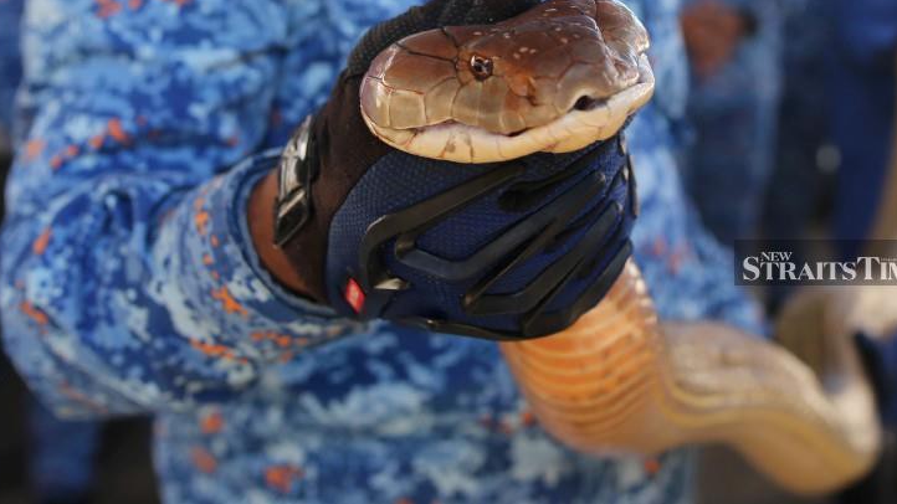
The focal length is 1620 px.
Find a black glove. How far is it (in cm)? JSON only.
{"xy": [451, 207], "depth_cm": 66.7}
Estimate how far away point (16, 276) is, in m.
0.794
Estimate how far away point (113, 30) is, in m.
0.819
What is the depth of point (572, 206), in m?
0.679
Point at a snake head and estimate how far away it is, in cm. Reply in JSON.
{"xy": [512, 83], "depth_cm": 63.3}
